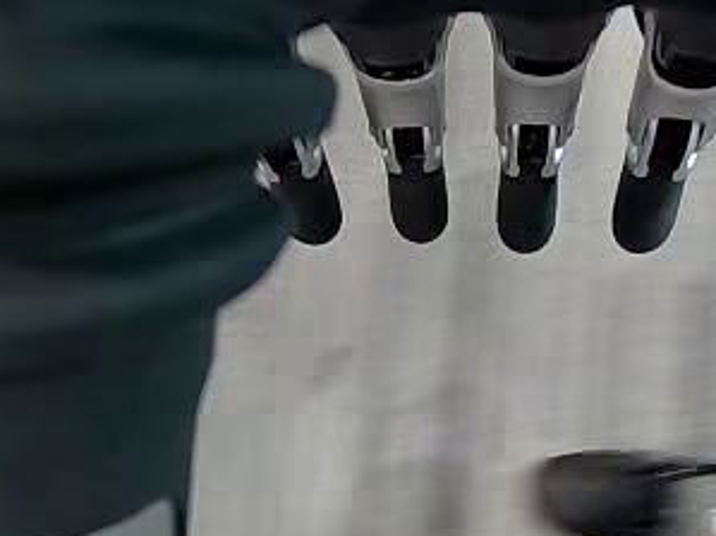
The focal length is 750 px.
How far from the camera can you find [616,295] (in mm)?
561

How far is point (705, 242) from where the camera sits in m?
0.553

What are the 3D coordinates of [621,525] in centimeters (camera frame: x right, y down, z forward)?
(18.4, 17.9, 49.5)

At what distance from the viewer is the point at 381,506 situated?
1.882ft

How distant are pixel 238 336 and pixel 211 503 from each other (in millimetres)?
140

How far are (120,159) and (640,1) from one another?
0.061 meters

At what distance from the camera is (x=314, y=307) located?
637 millimetres

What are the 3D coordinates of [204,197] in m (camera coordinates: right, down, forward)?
(-0.011, -0.005, 0.058)

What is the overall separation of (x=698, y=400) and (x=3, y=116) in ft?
1.817

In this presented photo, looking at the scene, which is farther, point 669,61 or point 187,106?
point 669,61

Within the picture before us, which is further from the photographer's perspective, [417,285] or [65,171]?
[417,285]

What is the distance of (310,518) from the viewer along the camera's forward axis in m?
0.590

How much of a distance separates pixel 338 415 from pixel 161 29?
569 mm

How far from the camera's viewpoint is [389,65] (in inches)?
5.50

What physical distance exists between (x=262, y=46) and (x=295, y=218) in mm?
110

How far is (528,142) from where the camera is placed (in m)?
0.169

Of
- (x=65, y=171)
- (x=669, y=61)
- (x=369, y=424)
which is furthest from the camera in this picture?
(x=369, y=424)

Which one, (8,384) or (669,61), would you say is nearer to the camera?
(8,384)

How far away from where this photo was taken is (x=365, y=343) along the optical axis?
2.015 feet

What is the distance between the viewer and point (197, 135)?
55mm

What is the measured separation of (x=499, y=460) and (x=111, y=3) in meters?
0.542

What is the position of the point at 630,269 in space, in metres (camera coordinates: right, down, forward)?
(0.207, -0.001, 0.564)

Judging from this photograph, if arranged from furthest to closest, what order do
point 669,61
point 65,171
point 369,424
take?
point 369,424 → point 669,61 → point 65,171
